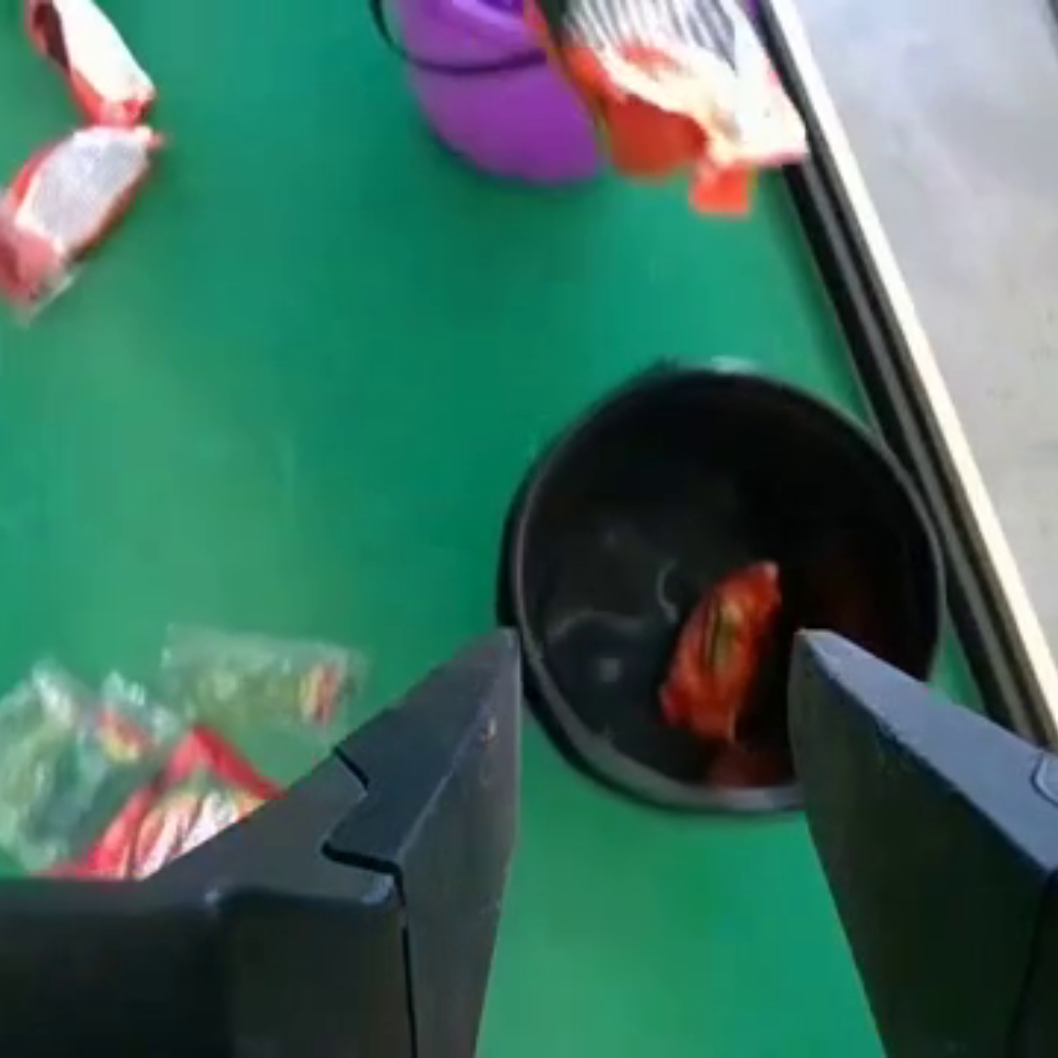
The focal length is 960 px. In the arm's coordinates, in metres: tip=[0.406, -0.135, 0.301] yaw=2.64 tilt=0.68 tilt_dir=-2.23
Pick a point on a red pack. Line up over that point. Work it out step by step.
Red pack: at (107, 86)
Going straight down, the gripper lands at: (523, 789)
Gap right in the picture ≈ -0.198 m
Gap up in the picture ≈ 0.299 m
Picture right, in the arm's axes = (cos(yaw), sin(yaw)) = (cos(2.64), sin(2.64)) = (-0.877, 0.481)
Picture up, in the arm's axes = (-sin(yaw), cos(yaw)) = (-0.481, -0.877)
Move = gap right · picture right + gap up · picture up = -0.198 · (-0.877, 0.481) + 0.299 · (-0.481, -0.877) = (0.030, -0.357) m
Goal = tip + move = (0.406, -0.135) + (0.030, -0.357) = (0.436, -0.492) m
Length of the move = √(0.030² + (-0.357)²) = 0.358 m
Lined up before the move (within 0.02 m)? 0.358 ≥ 0.02, so no
